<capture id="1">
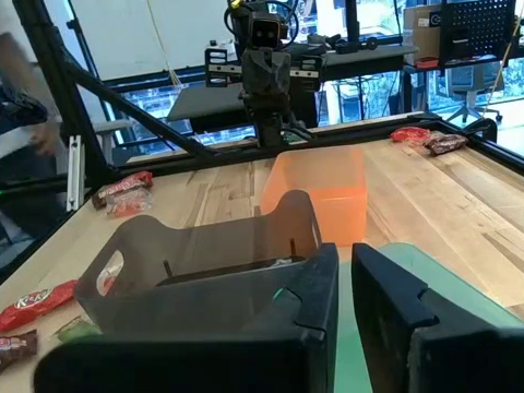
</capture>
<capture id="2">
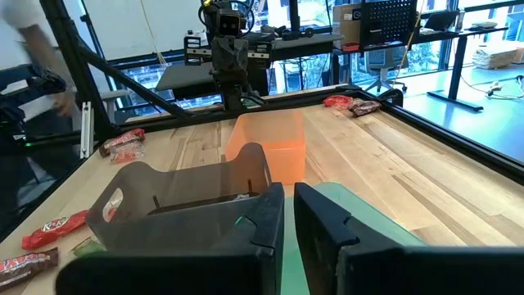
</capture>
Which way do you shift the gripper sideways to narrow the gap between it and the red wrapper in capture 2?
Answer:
left
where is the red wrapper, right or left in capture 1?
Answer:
left
